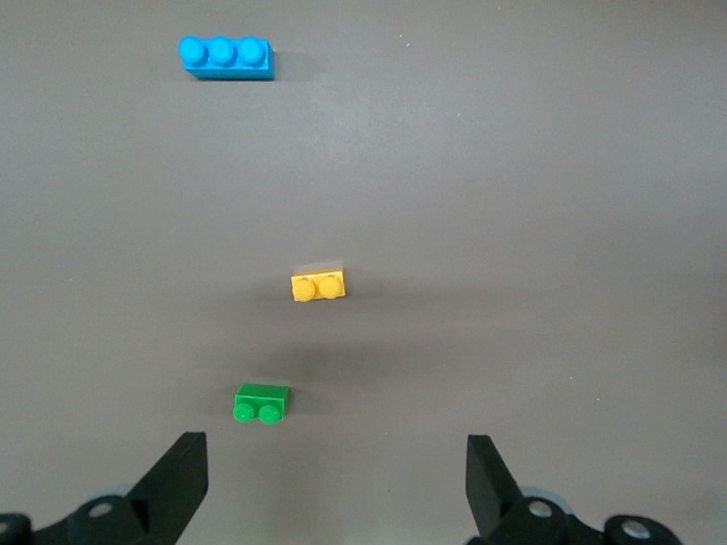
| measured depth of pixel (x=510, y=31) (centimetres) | 52.3 |
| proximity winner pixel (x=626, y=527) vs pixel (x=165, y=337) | pixel (x=626, y=527) |
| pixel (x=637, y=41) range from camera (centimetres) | 53.0 |
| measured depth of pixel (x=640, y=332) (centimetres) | 59.8 |
